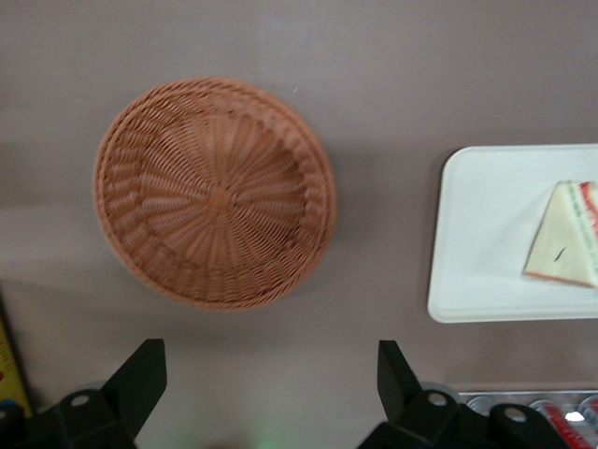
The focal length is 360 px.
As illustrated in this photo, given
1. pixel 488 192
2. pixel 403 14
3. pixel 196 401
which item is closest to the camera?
pixel 403 14

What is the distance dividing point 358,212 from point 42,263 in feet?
1.516

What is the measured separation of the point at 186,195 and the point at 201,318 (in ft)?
0.654

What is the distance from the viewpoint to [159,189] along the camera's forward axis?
47.7cm

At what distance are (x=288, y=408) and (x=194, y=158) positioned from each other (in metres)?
0.448

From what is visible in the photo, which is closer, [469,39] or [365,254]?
[469,39]

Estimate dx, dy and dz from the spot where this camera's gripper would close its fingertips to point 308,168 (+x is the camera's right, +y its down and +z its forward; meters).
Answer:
(0.021, -0.127, 0.282)

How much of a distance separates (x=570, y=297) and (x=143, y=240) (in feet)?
2.084

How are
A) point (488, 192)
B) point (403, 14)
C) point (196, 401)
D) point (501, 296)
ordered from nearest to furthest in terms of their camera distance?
1. point (403, 14)
2. point (488, 192)
3. point (501, 296)
4. point (196, 401)

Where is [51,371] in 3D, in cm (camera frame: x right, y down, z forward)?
(-41.3, 23.5, 59.5)

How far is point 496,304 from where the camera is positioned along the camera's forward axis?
0.555m

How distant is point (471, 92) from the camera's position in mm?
448

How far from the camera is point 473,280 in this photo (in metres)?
0.540

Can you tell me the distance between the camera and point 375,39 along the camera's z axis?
1.398 feet

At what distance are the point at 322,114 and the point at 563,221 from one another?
0.372 m

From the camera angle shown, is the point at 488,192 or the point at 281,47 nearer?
the point at 281,47

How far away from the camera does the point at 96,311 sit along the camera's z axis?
555mm

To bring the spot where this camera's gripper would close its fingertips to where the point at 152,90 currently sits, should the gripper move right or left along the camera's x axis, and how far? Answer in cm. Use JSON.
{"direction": "left", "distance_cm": 14.9}

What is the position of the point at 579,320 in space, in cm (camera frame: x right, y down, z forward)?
(43.9, 14.3, 56.9)

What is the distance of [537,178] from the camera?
48.6 centimetres

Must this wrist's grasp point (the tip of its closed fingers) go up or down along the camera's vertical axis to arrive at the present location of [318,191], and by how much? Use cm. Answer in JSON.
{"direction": "up", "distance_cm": 9.9}

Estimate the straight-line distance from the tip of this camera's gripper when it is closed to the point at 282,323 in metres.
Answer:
0.412

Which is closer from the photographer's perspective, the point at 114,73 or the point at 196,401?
the point at 114,73

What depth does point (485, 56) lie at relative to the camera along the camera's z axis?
0.434 meters

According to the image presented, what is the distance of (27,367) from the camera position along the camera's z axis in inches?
23.26

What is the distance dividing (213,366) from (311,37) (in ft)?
1.658

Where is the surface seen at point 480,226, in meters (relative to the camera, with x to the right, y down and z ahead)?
(0.253, -0.004, 0.509)
